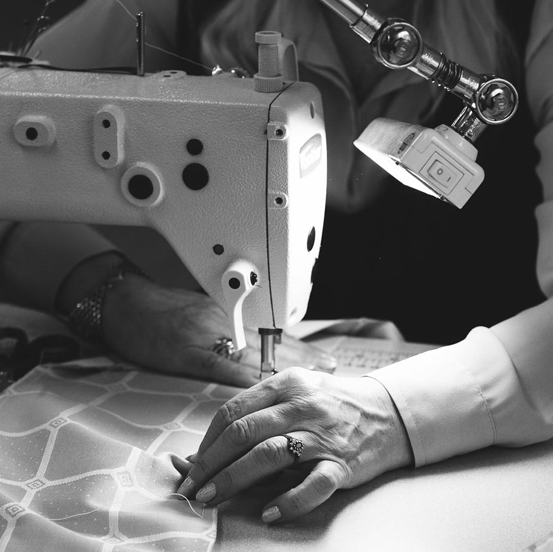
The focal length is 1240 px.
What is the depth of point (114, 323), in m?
0.859
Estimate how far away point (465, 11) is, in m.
0.891
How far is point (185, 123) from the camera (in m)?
0.705
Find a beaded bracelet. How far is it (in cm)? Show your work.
Location: (94, 304)
Opposite edges: (74, 334), (131, 262)
Size in pixels = sqrt((131 - 74)^2 + (334 - 262)^2) = 92 px
Actual size ≈ 6.5 cm
Distance = focal length * actual size / size in pixels = 1240 * 6.5 / 92 = 87.6 cm
